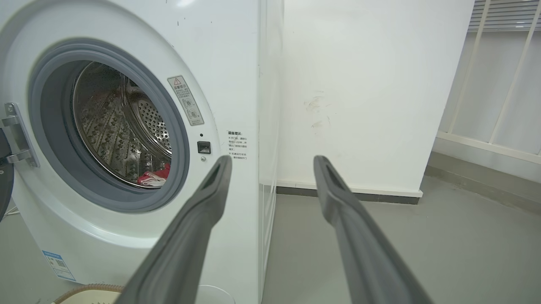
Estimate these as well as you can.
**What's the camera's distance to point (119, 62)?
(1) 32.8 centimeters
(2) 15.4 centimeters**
(1)

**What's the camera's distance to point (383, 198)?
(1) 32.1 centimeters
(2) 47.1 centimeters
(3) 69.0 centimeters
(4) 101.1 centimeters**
(4)

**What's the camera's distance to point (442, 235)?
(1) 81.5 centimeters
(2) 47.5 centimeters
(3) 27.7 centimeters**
(1)

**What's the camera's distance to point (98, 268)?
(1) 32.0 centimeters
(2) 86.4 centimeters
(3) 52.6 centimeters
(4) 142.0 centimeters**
(3)

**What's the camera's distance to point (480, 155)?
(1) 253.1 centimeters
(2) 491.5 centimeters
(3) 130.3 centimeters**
(3)

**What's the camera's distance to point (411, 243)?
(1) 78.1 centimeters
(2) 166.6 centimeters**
(1)

